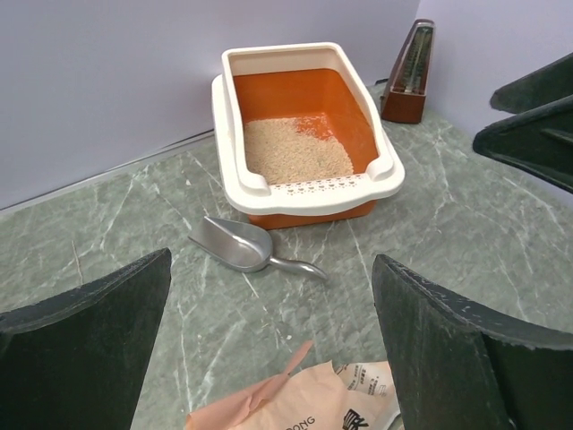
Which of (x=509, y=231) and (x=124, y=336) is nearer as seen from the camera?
(x=124, y=336)

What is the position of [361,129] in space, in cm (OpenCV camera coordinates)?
(13.7, -15.9, 63.3)

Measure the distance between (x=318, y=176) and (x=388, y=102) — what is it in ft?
0.919

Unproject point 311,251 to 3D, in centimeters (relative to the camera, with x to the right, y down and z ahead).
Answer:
(4.3, 5.7, 59.0)

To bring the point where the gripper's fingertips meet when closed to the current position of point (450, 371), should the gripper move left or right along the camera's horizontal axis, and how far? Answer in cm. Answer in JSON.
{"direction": "right", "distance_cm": 4.3}

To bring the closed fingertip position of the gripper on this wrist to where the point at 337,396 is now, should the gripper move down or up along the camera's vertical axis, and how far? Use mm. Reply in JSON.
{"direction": "down", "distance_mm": 161}

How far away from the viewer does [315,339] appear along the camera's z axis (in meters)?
0.497

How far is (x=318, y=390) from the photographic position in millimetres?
357

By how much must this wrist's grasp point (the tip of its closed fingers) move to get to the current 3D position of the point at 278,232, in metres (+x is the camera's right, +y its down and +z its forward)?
(-0.005, 0.009, 0.464)

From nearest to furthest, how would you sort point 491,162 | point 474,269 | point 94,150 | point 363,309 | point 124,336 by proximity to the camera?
point 124,336, point 363,309, point 474,269, point 94,150, point 491,162

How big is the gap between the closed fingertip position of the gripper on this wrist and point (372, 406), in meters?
0.250

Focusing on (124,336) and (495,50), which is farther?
(495,50)

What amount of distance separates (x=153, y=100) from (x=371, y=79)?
0.561 meters

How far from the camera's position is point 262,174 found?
66.3 centimetres

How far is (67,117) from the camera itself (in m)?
0.607

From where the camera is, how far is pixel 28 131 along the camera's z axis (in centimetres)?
58.7

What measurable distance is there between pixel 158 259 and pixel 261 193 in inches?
15.02

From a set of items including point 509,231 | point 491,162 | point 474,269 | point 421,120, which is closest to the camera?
point 474,269

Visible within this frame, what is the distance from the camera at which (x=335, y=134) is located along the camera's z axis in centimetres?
76.5

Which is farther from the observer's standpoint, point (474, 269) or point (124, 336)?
point (474, 269)

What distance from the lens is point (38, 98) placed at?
56.1 centimetres

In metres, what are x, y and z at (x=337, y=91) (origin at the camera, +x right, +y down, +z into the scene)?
(0.109, -0.265, 0.740)

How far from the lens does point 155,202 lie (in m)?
0.651

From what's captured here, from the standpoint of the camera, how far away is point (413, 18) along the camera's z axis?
83.6cm

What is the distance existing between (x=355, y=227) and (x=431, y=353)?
544 mm

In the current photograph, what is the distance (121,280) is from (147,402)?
1.380 ft

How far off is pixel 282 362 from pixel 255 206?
21.8cm
